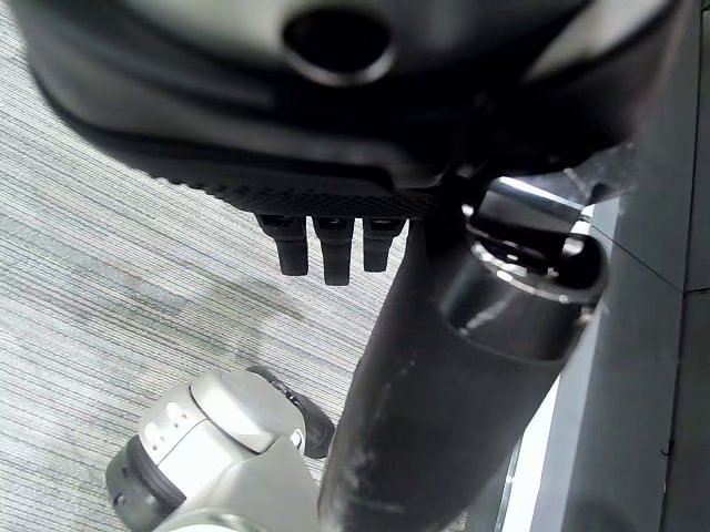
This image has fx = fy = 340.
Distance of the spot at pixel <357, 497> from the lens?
8.9 centimetres
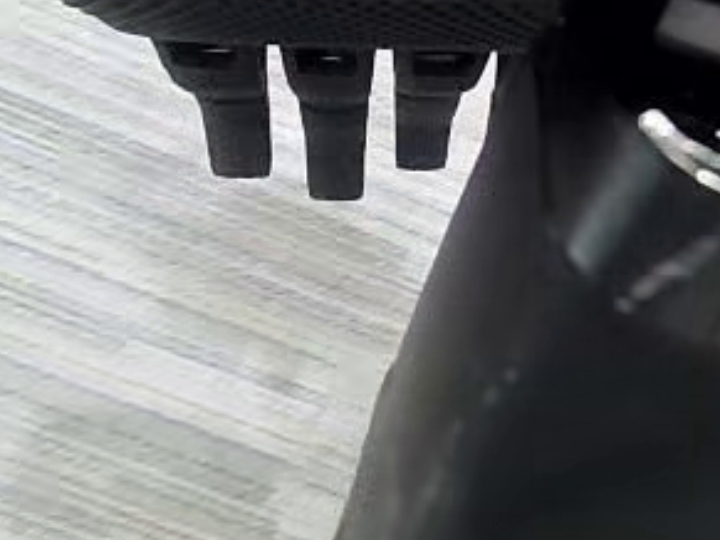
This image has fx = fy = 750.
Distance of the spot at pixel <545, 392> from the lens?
7.3 centimetres
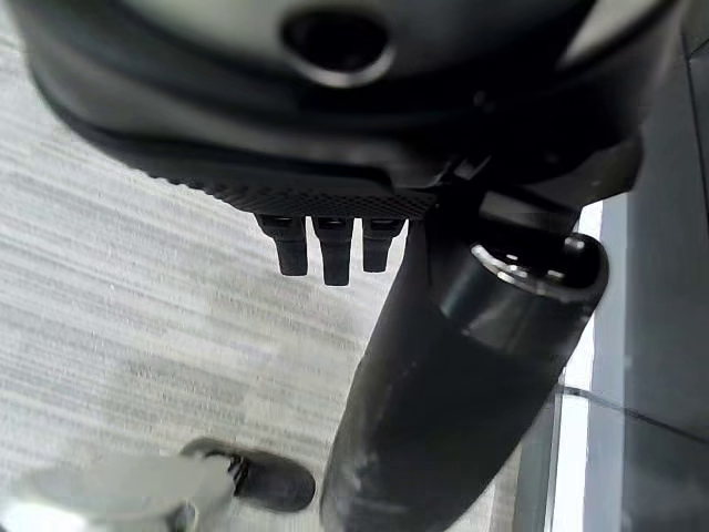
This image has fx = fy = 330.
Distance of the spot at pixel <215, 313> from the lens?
55.4 centimetres
